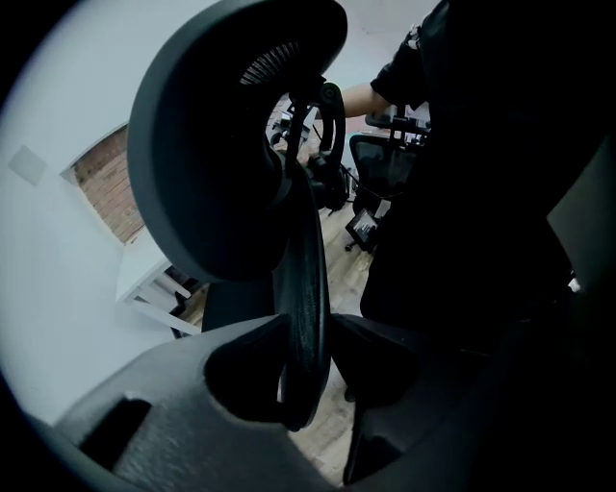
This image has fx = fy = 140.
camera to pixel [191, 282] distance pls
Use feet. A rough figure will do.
4 feet.
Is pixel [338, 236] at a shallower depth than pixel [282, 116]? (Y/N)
N.
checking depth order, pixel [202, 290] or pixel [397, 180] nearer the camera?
Pixel [397, 180].
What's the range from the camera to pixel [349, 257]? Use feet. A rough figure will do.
4 feet.
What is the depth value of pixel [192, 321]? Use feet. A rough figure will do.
3 feet.
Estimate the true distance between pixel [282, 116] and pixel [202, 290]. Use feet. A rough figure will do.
5 feet.
